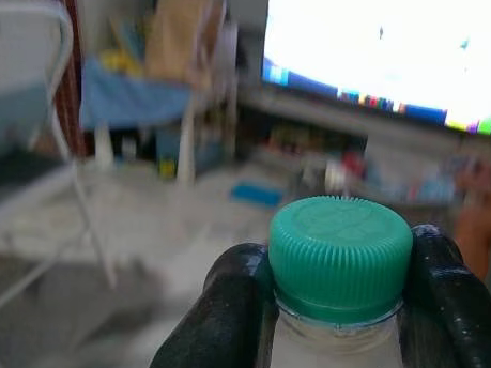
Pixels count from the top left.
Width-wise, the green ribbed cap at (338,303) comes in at three centimetres.
